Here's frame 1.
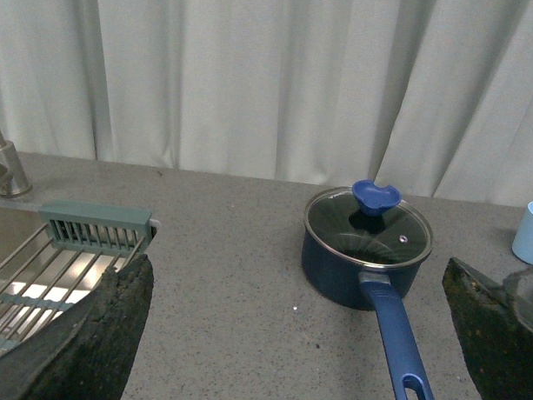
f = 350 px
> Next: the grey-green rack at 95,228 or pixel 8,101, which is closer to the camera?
the grey-green rack at 95,228
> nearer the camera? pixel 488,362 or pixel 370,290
pixel 488,362
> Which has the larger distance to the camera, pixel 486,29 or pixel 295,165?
pixel 295,165
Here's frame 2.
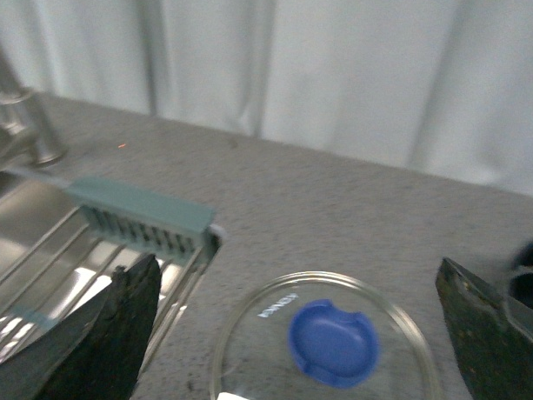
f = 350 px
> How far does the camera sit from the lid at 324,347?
228 millimetres
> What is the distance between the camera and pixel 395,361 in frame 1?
282 millimetres
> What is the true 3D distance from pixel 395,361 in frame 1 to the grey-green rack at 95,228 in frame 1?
510 millimetres
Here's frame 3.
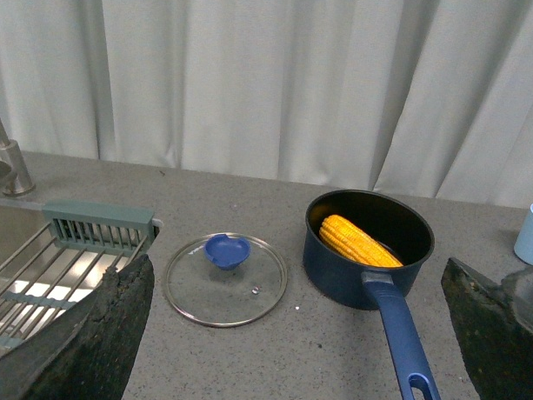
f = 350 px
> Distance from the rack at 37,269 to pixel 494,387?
641 millimetres
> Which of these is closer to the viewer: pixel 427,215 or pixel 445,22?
pixel 445,22
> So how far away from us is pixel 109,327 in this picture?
74 millimetres
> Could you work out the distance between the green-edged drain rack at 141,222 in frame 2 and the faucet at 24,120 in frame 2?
196 millimetres
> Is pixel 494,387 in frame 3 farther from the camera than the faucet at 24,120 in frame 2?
no
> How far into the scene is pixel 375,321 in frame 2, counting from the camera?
291 millimetres
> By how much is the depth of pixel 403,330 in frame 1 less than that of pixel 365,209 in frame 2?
86 millimetres
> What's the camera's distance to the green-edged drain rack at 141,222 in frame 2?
397 millimetres
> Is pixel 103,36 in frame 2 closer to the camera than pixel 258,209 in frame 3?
yes
